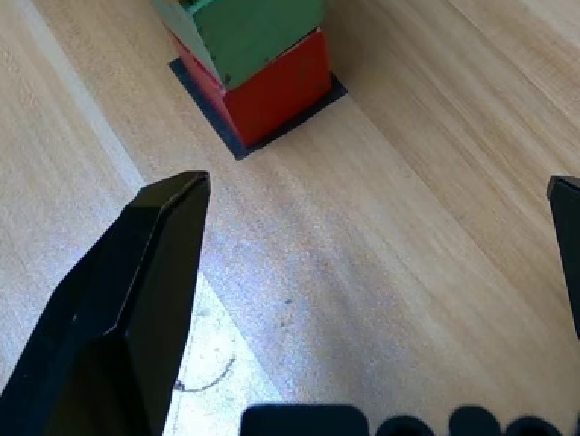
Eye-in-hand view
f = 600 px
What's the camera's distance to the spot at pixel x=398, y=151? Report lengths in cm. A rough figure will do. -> 21 centimetres
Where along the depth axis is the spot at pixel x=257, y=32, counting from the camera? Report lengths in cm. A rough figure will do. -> 17 centimetres
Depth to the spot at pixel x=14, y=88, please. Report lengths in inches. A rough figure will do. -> 10 inches
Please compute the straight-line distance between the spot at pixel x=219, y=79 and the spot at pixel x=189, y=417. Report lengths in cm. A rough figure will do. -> 10 centimetres
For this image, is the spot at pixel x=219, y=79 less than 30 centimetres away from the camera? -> Yes
